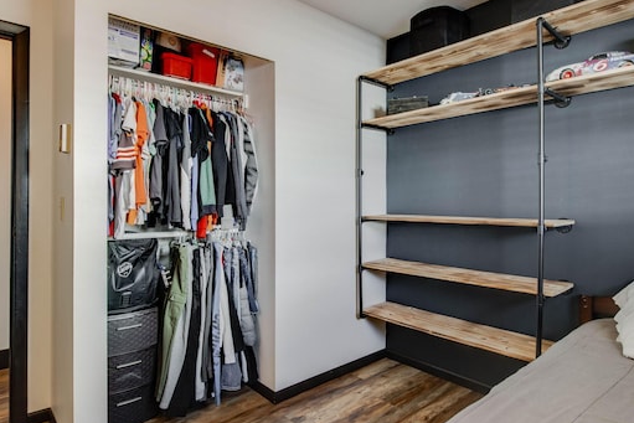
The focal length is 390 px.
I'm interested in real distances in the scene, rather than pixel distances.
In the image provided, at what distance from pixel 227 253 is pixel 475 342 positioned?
158 cm

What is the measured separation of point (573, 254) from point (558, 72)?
1.00 m

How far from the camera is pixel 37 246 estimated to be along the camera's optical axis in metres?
2.26

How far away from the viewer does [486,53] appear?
235 centimetres

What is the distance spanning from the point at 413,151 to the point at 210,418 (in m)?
2.23

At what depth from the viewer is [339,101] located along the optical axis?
9.14 feet

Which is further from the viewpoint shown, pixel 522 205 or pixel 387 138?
pixel 387 138

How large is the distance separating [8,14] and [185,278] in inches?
66.7

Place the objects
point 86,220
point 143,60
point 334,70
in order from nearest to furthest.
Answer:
1. point 86,220
2. point 143,60
3. point 334,70

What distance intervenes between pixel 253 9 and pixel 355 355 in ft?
8.05

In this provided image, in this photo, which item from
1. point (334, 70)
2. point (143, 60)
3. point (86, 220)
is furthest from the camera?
point (334, 70)

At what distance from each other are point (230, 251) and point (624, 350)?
2.03 metres

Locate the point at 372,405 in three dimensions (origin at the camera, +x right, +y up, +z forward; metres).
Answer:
(0.35, -1.20, 2.43)

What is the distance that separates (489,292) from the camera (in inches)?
99.3

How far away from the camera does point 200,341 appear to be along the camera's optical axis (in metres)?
2.34

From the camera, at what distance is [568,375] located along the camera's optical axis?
123cm

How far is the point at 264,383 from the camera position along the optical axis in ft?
8.31

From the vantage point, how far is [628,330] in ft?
4.68

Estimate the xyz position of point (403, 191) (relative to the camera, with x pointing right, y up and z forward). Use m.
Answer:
(0.68, 0.16, 3.03)

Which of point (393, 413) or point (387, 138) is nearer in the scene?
point (393, 413)

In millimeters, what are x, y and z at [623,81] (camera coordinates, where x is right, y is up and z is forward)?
(1475, 628, 1819)

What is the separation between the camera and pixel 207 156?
2.35m
